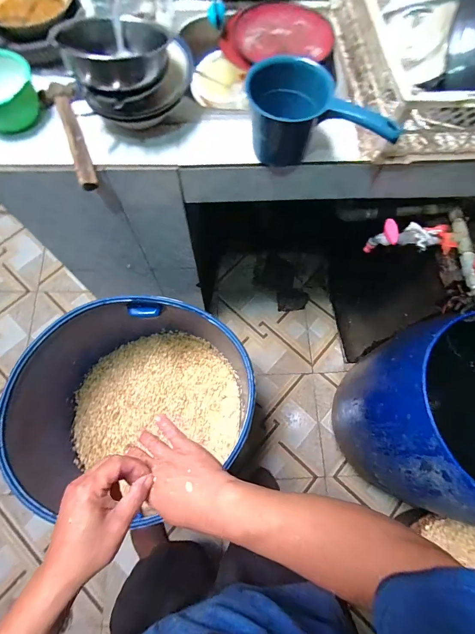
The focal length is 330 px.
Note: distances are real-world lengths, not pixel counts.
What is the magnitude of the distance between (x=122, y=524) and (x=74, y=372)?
86.6cm

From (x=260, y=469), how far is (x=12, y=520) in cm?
90.0

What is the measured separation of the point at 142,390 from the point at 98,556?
2.962ft

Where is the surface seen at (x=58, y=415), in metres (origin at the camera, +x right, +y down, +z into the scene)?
(-0.599, 0.328, 1.089)

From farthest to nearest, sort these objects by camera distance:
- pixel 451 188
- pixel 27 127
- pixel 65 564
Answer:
pixel 451 188 > pixel 27 127 > pixel 65 564

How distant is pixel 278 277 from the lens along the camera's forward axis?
5.186 ft

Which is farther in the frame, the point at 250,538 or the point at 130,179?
the point at 130,179

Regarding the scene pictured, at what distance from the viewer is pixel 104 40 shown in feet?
1.767

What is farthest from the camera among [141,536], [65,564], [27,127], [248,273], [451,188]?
[248,273]

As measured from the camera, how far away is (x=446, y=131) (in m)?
0.572

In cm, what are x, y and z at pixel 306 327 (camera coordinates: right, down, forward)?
(31.4, 4.6, 148.6)

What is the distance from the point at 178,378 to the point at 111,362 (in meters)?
0.249

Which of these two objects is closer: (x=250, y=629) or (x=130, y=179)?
(x=250, y=629)

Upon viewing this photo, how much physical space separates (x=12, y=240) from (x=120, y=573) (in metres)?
1.450

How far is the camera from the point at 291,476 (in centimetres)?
126.1

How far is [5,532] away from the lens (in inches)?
44.41

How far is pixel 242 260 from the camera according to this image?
5.115 feet

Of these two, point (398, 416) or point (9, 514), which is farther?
point (9, 514)

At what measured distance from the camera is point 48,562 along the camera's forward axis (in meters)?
0.318

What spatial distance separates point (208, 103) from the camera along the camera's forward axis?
0.790 m

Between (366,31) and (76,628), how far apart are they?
5.743 ft

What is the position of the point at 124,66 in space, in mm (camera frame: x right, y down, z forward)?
(-177, -393, 511)

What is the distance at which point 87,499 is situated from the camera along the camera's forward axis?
13.03 inches
